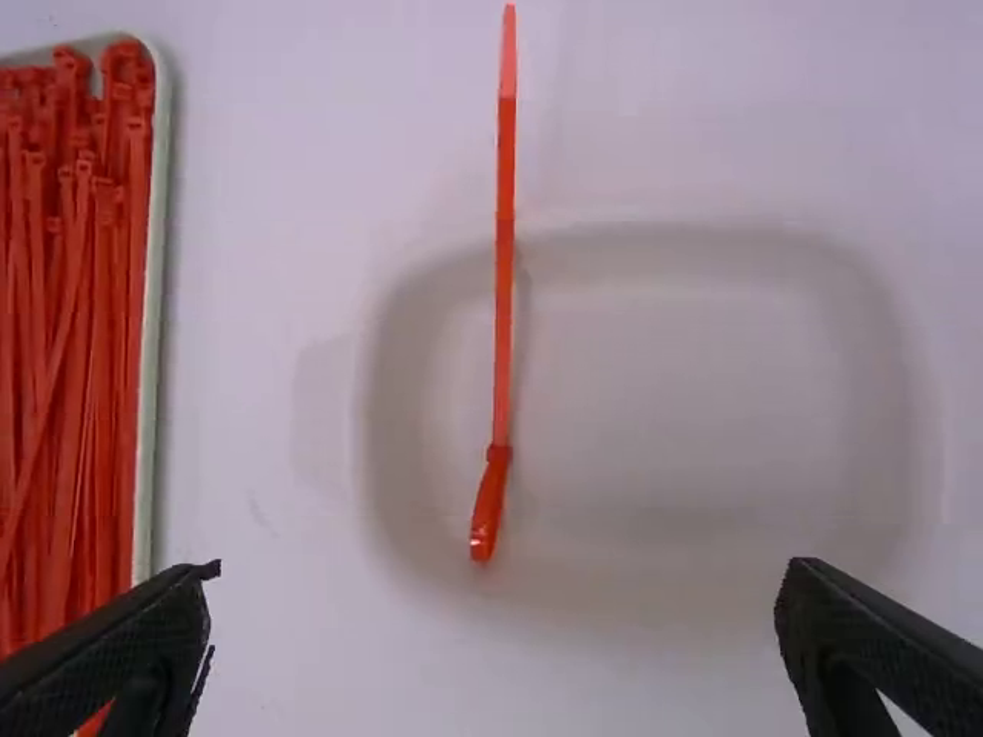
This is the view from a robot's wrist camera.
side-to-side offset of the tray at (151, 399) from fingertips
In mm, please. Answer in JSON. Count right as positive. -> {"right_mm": -166}
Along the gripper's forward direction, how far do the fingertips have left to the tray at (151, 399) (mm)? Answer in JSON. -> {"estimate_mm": 182}
